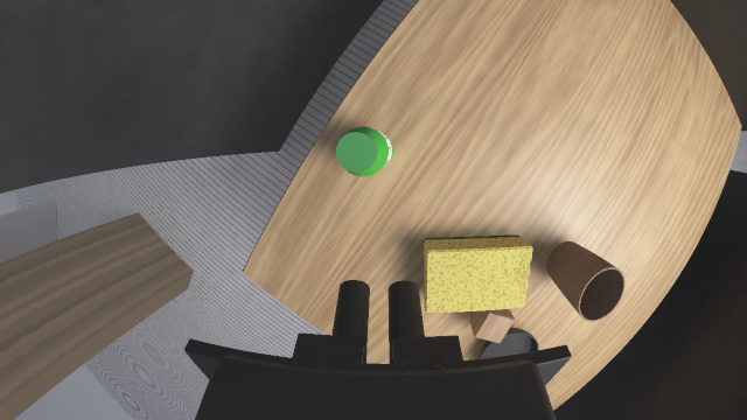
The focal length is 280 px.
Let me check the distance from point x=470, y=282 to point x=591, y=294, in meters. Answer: 0.15
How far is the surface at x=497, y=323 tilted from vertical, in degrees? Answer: 89
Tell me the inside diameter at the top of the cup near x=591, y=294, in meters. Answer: 0.06
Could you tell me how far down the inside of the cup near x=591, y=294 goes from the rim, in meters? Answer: 0.08
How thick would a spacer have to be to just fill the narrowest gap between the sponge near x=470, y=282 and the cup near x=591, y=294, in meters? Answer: 0.04
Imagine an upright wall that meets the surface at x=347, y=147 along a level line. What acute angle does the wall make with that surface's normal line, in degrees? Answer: 0
